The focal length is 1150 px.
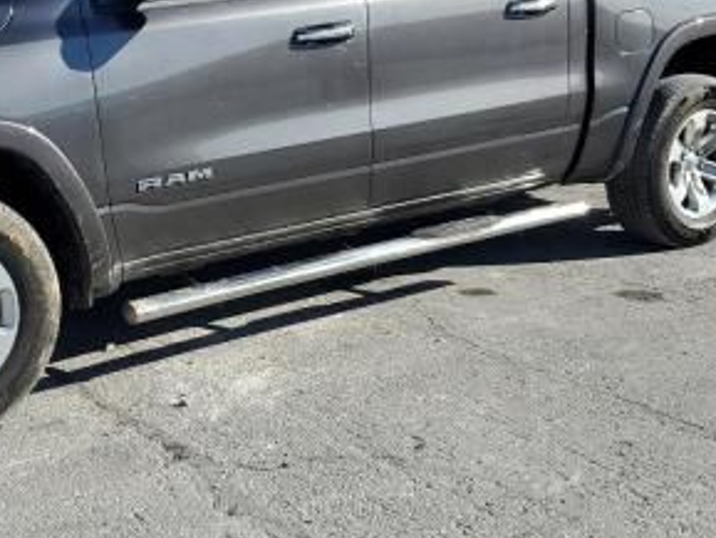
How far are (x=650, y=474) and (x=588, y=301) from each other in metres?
1.68

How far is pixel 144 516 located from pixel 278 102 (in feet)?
5.38

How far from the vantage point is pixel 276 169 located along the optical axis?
169 inches

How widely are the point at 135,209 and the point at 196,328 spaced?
3.08 feet

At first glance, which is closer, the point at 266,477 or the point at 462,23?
the point at 266,477

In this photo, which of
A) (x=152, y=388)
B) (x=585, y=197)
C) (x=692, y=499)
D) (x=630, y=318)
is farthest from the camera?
(x=585, y=197)

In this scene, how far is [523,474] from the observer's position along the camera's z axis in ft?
11.9

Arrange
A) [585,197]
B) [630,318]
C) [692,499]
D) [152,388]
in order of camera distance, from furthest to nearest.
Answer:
1. [585,197]
2. [630,318]
3. [152,388]
4. [692,499]

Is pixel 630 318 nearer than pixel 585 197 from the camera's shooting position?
Yes

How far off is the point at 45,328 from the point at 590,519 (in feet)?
5.91

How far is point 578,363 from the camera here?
14.9ft

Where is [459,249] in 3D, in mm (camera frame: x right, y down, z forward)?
(511, -109, 6033)

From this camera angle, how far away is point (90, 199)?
3.87m

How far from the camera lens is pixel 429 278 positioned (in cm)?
552

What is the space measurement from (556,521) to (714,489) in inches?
20.4

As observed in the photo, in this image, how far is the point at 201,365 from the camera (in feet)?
14.6

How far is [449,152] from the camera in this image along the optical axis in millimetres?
4843

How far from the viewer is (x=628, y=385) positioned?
4312 millimetres

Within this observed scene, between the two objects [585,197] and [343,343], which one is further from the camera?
[585,197]

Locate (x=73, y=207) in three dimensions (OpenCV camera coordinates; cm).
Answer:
(-96, -21, 383)

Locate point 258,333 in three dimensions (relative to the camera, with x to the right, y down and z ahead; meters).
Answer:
(-0.41, 0.26, 4.76)

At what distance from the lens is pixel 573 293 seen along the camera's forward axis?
5.34 meters

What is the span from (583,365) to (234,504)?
164 centimetres
